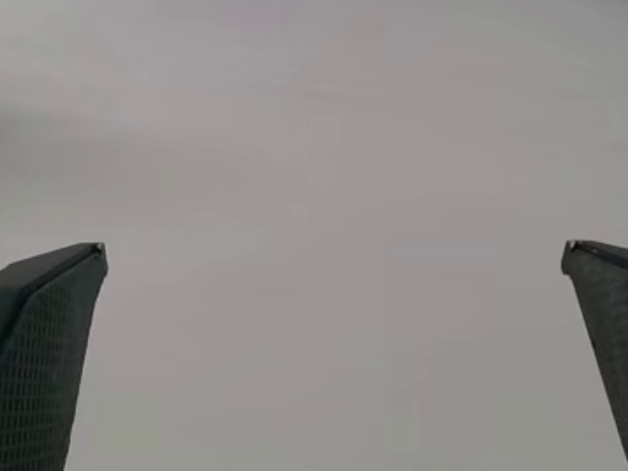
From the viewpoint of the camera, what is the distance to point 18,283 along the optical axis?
77mm

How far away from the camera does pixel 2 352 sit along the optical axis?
0.066 meters

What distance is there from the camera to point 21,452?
6.9 cm

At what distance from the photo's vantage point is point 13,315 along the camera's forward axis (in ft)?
0.232

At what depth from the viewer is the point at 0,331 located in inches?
2.68

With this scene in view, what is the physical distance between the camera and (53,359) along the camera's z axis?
79 mm

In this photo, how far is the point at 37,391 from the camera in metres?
0.074

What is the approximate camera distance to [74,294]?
0.292 feet

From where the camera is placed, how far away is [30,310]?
0.073m

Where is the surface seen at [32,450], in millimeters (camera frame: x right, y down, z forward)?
(-30, 23, 73)
